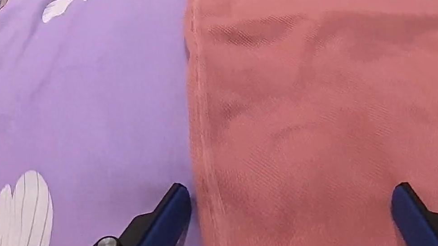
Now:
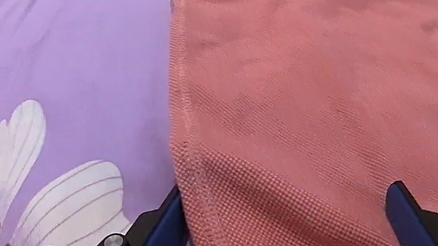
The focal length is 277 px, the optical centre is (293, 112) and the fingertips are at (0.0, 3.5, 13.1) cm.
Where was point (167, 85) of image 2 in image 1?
[186, 147]
